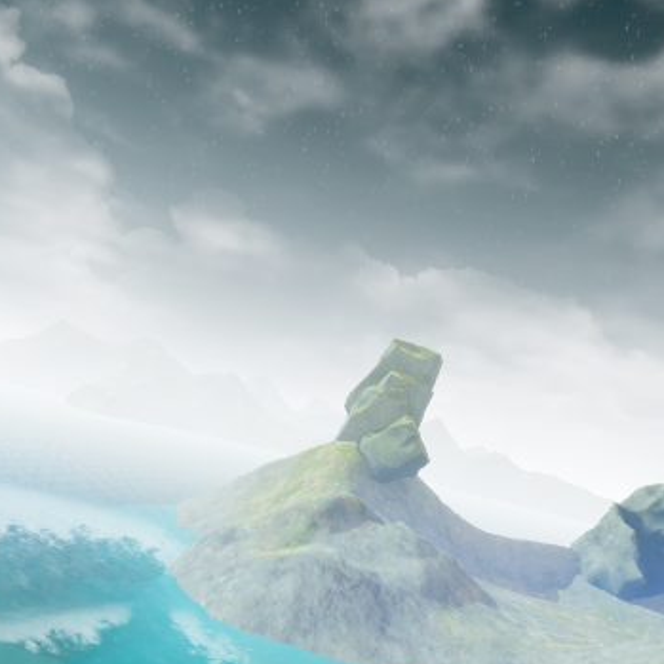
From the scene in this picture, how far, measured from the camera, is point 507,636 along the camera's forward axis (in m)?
42.3

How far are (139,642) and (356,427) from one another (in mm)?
37775

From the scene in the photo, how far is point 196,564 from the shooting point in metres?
46.3

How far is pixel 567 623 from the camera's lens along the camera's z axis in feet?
174

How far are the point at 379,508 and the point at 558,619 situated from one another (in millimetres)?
17817

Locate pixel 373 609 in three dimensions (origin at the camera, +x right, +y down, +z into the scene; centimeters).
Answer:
(242, 1814, 4200)

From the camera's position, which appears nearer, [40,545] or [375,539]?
[375,539]

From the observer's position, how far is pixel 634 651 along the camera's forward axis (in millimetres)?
37593

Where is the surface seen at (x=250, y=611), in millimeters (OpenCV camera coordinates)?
(-5533, 17784, 40155)

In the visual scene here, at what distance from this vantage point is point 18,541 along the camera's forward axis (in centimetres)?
6544

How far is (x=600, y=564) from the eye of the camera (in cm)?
6059

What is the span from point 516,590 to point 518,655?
22546 millimetres

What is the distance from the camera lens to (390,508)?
6482 centimetres

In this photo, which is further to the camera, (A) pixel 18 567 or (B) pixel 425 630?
(A) pixel 18 567

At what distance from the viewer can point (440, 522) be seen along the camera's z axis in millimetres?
66928

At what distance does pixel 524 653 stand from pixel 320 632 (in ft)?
41.1

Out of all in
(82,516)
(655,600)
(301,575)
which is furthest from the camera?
(82,516)

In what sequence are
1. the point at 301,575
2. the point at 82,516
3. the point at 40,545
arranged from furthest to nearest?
the point at 82,516
the point at 40,545
the point at 301,575

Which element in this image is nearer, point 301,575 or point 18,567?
point 301,575

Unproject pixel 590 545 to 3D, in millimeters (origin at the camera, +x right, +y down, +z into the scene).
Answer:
(24447, 20316, 62920)

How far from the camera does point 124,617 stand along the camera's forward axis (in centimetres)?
4374

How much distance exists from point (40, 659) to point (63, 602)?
31.6 ft

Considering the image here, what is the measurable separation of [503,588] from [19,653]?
4178 cm
